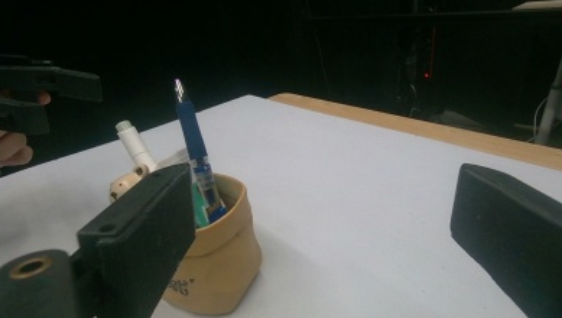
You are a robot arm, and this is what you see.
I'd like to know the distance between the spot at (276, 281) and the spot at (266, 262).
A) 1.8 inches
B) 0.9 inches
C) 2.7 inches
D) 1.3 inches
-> B
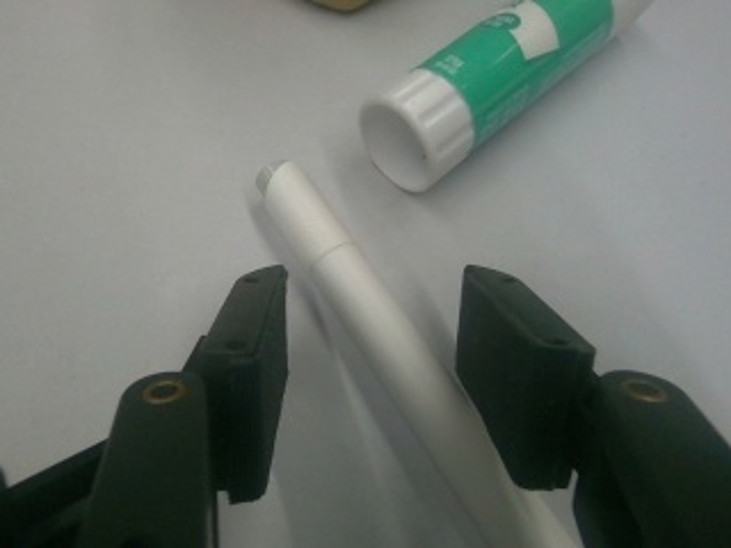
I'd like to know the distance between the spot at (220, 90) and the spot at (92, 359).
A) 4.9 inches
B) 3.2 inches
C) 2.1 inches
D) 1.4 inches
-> B
